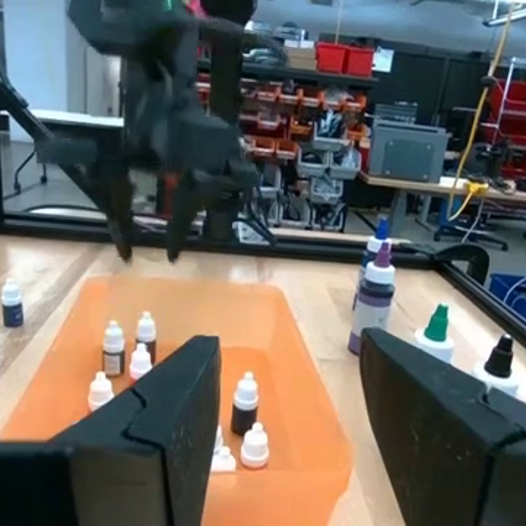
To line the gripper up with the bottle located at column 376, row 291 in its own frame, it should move 5 inches right and 5 inches down.
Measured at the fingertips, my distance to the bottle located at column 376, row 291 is 15 inches.
